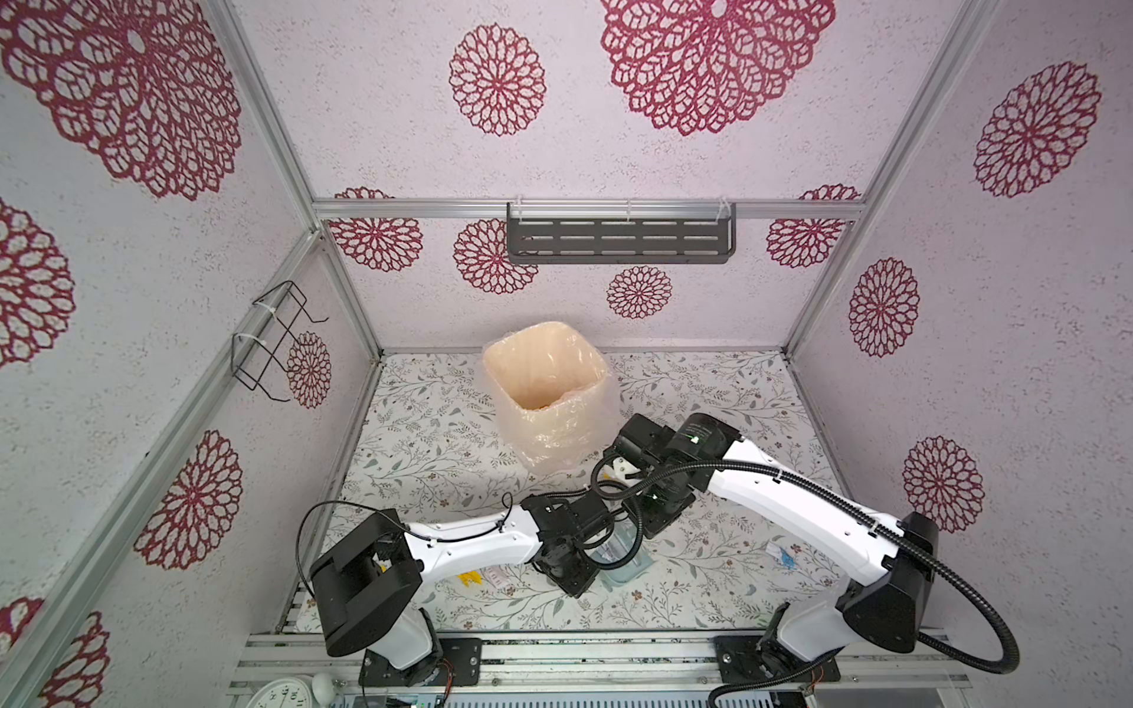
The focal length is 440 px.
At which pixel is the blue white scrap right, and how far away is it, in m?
(777, 551), 0.869 m
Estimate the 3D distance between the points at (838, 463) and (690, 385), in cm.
39.6
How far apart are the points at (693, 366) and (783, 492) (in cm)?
77.2
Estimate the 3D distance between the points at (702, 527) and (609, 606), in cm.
25.6
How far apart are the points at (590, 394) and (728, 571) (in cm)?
44.5
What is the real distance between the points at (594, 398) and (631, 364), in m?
0.436
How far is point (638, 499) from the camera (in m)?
0.654
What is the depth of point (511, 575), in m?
0.855
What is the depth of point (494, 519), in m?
0.548
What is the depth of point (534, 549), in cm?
56.5
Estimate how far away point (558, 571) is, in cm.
70.2
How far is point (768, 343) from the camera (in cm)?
127.6
